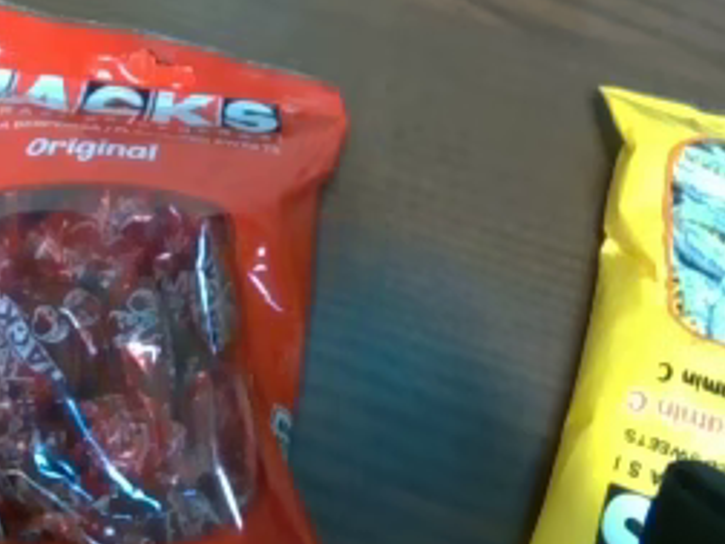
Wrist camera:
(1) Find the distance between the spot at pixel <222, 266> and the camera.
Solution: 0.191 m from the camera.
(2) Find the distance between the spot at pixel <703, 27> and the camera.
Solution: 0.328 m from the camera.
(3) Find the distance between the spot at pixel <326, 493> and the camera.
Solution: 0.210 m from the camera.
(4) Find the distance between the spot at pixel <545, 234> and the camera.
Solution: 0.263 m from the camera.
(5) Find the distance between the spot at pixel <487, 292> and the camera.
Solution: 0.249 m from the camera.
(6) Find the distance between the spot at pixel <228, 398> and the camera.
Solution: 0.180 m from the camera.
